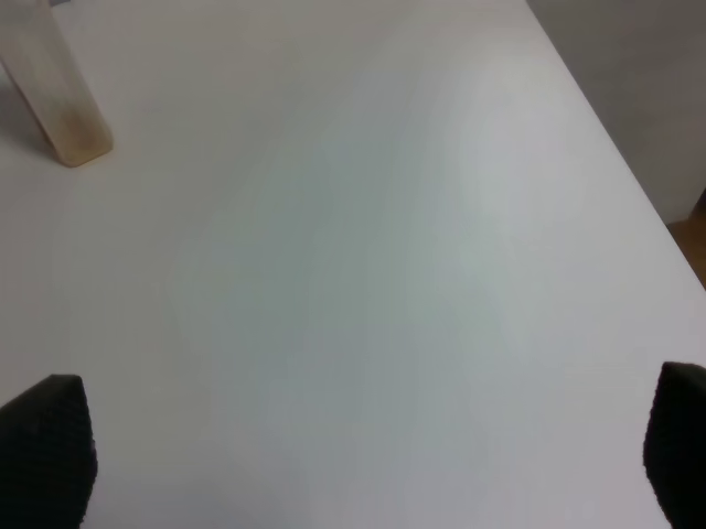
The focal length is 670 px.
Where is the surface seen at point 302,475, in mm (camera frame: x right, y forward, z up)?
(-25, 323, -101)

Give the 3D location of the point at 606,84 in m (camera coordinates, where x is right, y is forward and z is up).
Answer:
(0.365, 0.987, 0.264)

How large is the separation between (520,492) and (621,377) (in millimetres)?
88

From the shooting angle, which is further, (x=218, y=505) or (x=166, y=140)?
(x=166, y=140)

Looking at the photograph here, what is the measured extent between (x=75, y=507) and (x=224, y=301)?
282 mm

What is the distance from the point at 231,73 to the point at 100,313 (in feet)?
0.788

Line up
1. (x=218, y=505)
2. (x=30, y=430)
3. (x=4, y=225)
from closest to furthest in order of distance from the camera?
1. (x=30, y=430)
2. (x=218, y=505)
3. (x=4, y=225)

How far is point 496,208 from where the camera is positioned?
17.28 inches

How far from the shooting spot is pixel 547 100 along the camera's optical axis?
20.18 inches

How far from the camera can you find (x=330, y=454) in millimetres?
330

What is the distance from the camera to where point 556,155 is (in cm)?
47.1

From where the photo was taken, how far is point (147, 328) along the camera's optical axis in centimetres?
38.0

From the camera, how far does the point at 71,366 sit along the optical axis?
36.5 centimetres

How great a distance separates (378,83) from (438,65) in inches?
2.09

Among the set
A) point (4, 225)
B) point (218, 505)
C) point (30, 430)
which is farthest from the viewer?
point (4, 225)

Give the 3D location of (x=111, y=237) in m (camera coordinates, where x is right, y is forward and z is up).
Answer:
(-0.153, 0.426, 0.018)

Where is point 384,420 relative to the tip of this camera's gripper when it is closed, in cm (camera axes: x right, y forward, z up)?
(1.2, 22.1, -4.9)

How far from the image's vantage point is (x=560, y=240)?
1.377 ft

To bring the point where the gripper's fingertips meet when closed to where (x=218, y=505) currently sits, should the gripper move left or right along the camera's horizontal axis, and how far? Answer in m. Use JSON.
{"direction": "left", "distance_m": 0.066}

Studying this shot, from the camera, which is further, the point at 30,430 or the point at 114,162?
the point at 114,162

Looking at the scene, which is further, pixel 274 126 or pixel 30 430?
pixel 274 126

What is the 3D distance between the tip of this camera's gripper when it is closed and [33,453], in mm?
54

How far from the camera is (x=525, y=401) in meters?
0.347

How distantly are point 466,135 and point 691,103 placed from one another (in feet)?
2.379

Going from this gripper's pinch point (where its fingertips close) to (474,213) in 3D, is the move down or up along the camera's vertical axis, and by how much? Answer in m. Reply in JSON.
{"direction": "up", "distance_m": 0.064}

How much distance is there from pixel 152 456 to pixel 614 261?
28.4cm

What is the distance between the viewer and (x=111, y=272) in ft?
1.337
